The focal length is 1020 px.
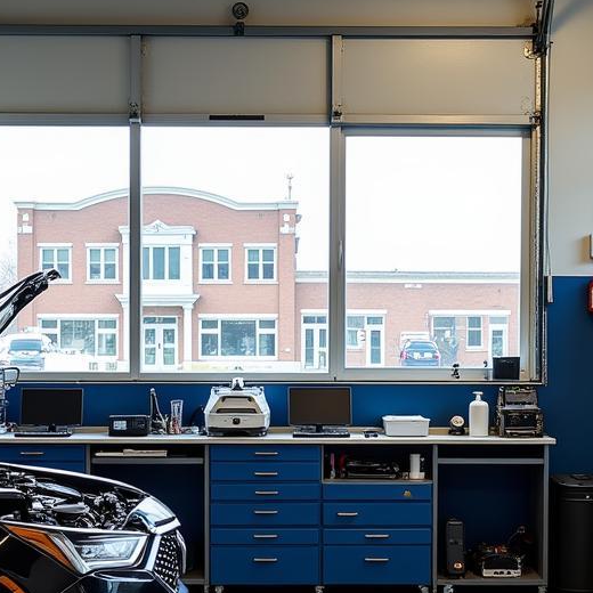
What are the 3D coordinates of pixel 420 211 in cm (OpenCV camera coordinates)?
(82, -56, 680)

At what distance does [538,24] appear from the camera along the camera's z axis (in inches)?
266

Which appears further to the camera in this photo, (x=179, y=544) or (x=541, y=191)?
(x=541, y=191)

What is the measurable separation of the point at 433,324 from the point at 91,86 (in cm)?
273

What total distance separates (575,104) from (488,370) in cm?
183

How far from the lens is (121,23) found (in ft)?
22.7

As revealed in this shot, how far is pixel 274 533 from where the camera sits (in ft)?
19.6

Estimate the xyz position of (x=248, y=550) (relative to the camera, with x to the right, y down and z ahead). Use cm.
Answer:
(-29, 150, 598)

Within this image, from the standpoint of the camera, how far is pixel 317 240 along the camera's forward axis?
6792 mm

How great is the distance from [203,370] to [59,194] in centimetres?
150

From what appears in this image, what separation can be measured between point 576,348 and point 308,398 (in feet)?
5.86

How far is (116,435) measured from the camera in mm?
6232

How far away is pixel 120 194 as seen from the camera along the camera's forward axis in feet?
22.6

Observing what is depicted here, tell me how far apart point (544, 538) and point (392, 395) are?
134 centimetres

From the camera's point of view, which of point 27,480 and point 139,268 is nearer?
point 27,480

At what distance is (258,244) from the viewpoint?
678 centimetres

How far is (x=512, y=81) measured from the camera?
678 centimetres

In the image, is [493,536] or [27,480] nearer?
[27,480]

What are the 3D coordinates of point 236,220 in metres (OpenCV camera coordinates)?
(-0.39, -0.49, 6.80)

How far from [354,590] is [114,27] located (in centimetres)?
392

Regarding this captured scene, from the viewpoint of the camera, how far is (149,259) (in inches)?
269
